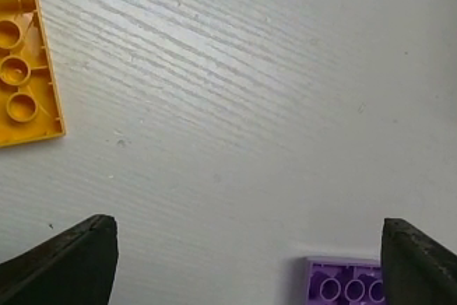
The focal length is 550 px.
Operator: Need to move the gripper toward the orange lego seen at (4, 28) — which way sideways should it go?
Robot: Left.
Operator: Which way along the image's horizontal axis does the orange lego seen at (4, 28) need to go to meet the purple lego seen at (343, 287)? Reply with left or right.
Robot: Right.
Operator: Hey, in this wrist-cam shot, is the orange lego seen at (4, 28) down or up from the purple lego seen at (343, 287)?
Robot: Up.
